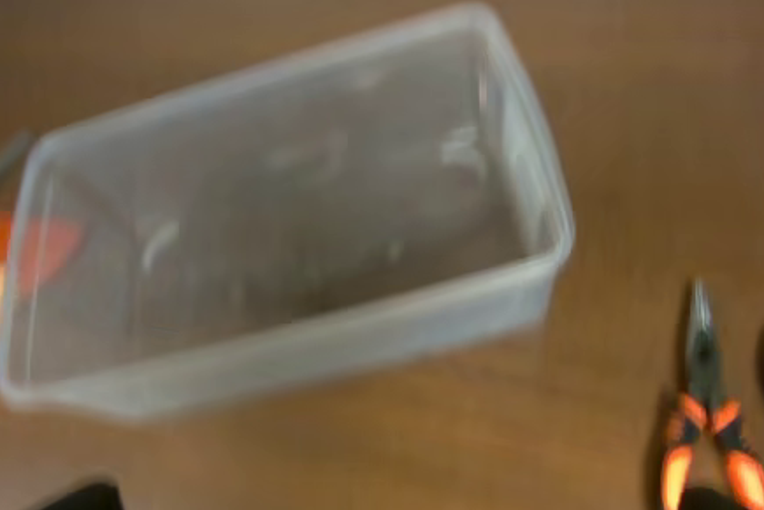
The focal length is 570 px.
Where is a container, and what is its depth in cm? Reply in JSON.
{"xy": [317, 204], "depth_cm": 43.5}
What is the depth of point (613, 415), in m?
0.33
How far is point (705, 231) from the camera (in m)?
0.36
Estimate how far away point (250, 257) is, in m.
0.43
